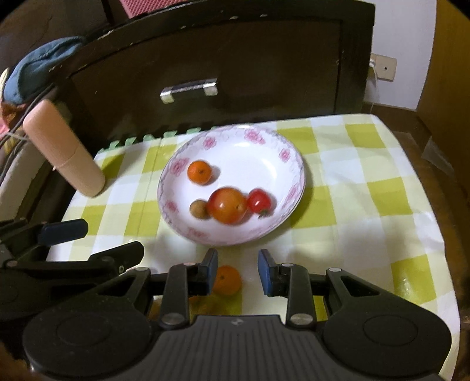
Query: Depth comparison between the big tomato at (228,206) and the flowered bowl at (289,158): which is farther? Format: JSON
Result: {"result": "flowered bowl"}
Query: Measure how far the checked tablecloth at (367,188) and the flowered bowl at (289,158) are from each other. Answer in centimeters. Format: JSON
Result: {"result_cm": 11.3}
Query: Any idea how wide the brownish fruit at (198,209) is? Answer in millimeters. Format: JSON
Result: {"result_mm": 22}
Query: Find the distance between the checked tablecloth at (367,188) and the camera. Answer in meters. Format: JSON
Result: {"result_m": 0.253}
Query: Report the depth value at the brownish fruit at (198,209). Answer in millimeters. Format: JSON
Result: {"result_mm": 253}
